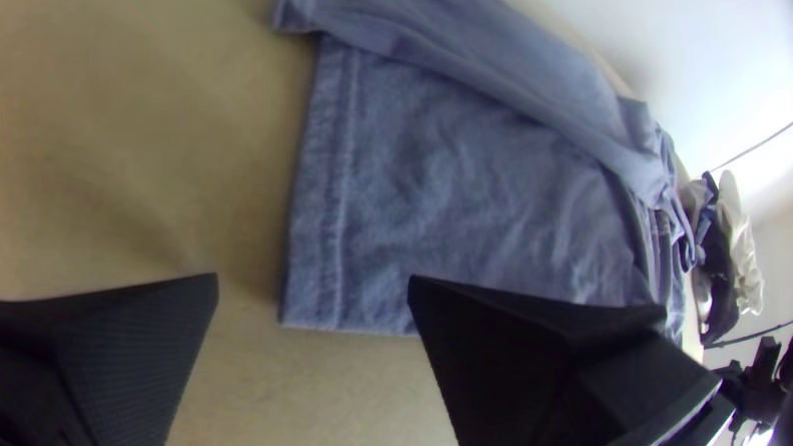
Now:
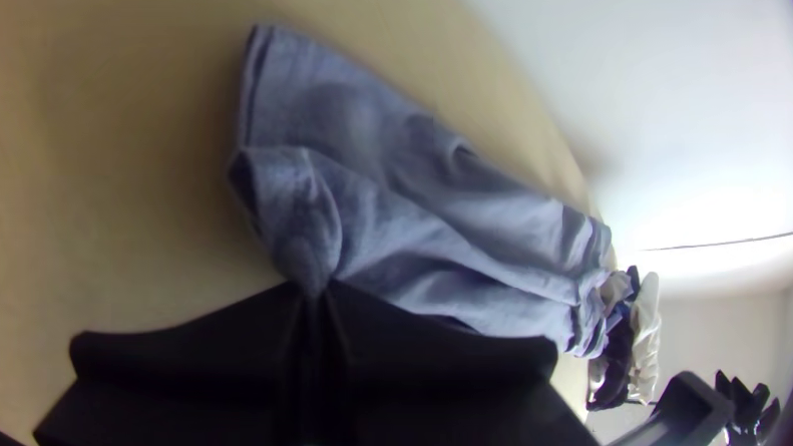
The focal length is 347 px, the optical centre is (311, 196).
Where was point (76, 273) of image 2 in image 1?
[95, 85]
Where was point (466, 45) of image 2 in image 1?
out of view
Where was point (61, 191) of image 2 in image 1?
[93, 38]
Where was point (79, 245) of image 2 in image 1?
[102, 66]
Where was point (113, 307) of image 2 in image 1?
[122, 107]
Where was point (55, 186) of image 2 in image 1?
[89, 36]
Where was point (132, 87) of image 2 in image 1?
out of view
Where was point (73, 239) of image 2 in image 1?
[97, 63]
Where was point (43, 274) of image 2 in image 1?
[67, 91]
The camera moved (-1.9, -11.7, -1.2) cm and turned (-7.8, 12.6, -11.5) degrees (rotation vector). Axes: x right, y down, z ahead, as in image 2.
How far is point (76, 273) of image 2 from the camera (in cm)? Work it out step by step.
Match in image 1: (95, 85)
Lens distortion: too large to triangulate
Depth by eye ≈ 10.9 cm
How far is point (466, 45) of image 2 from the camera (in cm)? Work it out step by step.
Match in image 1: out of view, so can't triangulate
Depth by eye ≈ 26.5 cm
